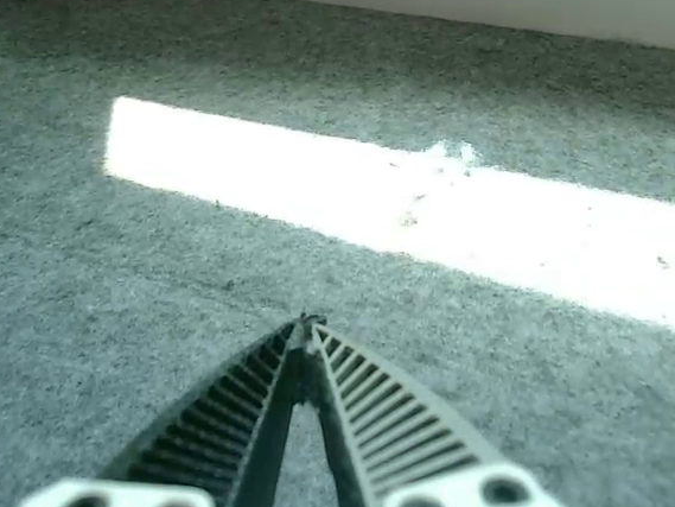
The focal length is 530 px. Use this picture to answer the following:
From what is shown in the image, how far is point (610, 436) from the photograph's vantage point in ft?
0.650

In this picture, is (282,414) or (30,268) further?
(30,268)

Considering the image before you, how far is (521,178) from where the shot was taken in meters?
0.294

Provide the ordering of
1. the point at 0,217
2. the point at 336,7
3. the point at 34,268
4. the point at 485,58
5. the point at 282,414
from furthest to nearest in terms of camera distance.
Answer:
the point at 336,7 > the point at 485,58 > the point at 0,217 > the point at 34,268 > the point at 282,414

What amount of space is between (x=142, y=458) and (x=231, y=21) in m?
0.406

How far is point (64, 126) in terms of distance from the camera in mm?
334

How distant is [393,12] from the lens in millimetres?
429

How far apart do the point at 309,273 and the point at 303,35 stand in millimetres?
237

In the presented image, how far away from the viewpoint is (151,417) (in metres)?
0.206

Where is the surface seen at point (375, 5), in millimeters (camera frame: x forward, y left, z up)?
(434, -31, 201)

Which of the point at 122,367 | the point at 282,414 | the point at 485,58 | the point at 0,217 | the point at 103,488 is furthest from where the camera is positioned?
the point at 485,58

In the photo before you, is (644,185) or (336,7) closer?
(644,185)

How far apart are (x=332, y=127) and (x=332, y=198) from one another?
6.5cm

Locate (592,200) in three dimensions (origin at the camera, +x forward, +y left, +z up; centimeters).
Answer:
(28.2, -13.4, 2.8)

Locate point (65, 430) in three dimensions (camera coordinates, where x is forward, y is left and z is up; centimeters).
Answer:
(20.3, 10.3, -6.7)

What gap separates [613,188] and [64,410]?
0.282 metres

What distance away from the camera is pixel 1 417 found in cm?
20.7

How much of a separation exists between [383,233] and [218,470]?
7.62 inches

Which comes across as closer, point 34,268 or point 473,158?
point 34,268

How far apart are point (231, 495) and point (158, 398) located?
145 mm

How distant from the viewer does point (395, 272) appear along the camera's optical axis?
0.250 m

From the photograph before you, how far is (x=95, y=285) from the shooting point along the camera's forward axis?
250mm

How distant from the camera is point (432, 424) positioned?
9.2cm
